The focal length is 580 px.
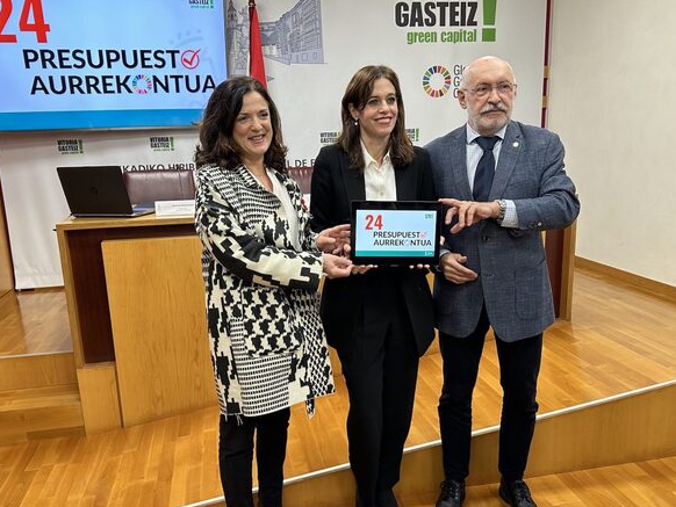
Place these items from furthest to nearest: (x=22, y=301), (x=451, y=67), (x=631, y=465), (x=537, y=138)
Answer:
(x=451, y=67) > (x=22, y=301) > (x=631, y=465) > (x=537, y=138)

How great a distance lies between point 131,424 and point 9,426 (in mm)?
532

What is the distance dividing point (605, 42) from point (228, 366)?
3.96 m

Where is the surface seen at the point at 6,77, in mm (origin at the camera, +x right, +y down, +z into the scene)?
(-2227, -1183, 3883)

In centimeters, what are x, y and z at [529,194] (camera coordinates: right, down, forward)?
(54, -17, 165)

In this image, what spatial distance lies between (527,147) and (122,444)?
2.01 metres

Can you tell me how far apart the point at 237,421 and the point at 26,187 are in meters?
3.46

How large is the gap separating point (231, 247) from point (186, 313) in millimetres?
1264

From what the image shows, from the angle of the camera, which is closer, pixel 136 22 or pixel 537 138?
pixel 537 138

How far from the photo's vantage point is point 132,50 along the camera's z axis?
4.08 metres

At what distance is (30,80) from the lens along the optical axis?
393 cm

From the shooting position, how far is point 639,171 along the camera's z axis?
13.1 feet

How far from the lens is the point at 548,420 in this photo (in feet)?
7.28

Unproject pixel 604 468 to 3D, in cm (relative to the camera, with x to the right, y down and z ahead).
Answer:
(106, 85, 229)

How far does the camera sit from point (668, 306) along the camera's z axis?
3.53m

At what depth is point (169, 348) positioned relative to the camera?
8.48ft

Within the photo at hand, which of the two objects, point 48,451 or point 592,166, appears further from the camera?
point 592,166

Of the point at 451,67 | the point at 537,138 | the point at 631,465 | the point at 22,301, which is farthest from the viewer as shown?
the point at 451,67

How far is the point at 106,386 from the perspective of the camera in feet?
8.37

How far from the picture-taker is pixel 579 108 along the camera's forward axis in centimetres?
461

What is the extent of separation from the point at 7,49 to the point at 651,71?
422 cm

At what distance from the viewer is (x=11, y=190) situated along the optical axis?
4.19 m

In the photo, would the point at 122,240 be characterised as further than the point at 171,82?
No
